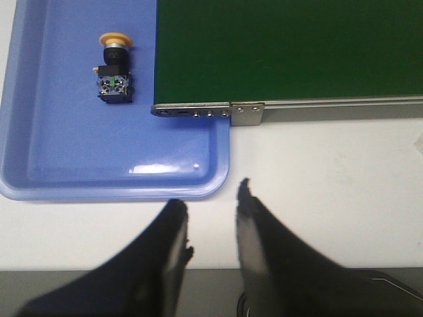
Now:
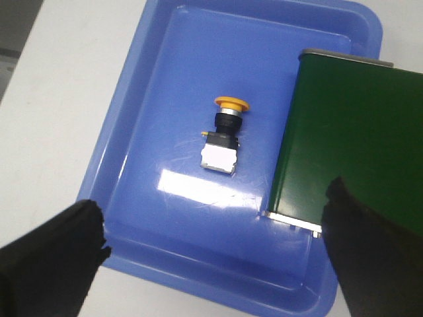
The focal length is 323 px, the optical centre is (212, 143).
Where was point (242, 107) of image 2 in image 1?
[124, 40]
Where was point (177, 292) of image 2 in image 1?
[106, 208]
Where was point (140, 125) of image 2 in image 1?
[42, 83]
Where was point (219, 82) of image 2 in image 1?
[104, 31]
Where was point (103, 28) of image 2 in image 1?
out of view
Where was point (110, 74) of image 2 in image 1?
[6, 49]
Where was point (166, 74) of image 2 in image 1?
[56, 36]
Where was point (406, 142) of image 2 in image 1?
[246, 23]
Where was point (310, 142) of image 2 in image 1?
[174, 44]
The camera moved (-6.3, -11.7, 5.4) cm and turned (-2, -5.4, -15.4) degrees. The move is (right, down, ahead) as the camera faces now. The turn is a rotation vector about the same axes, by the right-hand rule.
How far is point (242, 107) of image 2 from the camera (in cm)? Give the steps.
In image 1: (124, 40)
Lens distortion: small
With the camera's turn undone = (124, 40) rotated by (2, 5.4, 15.4) degrees = (186, 14)
Parallax in y = 14 - 107 = -93 px
Pixels from centre = 14 - 143 = -129 px
Depth = (focal length * move down - pixels from centre * move ahead) / parallax = (323 * (-11.7) - (-129) * 5.4) / (-93) = (-3779.1 - (-696.6)) / (-93) = -3082.5 / (-93) = 33.1 cm
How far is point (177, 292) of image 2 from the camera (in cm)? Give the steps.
In image 1: (106, 208)
Lens distortion: small
With the camera's turn undone = (106, 208) rotated by (2, 5.4, 15.4) degrees = (127, 169)
Parallax in y = 169 - 292 = -123 px
Pixels from centre = 169 - 143 = 26 px
Depth = (focal length * move down - pixels from centre * move ahead) / parallax = (323 * (-11.7) - 26 * 5.4) / (-123) = (-3779.1 - 140.4) / (-123) = -3919.5 / (-123) = 31.9 cm
